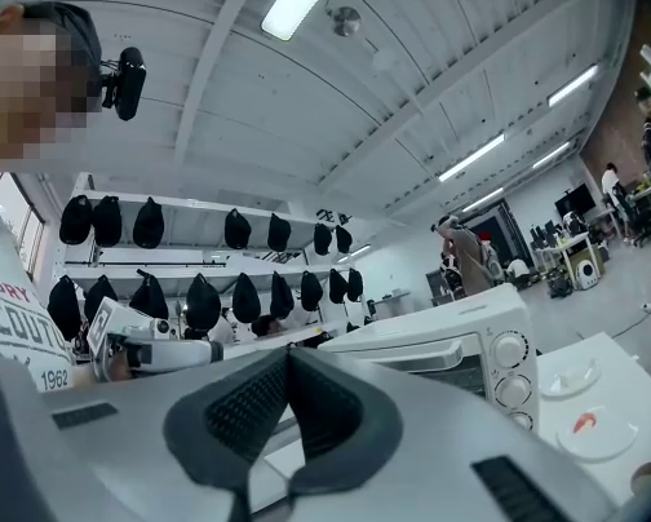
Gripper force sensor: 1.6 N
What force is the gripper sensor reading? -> The gripper force sensor reads 1.6 N.
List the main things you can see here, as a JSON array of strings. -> ["gripper jaws", "white toaster oven", "white plates", "black hanging bags", "racks", "ceiling lights", "people", "desks", "wall-mounted screen"]
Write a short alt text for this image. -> Wide-angle gripper view of a white toaster oven and plates in a busy workspace.
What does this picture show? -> It shows a gripper's dark jaws in front of a white toaster oven in a large white room, with rows of black bags hanging from racks and people in the background.
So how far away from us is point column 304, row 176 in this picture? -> 258 cm
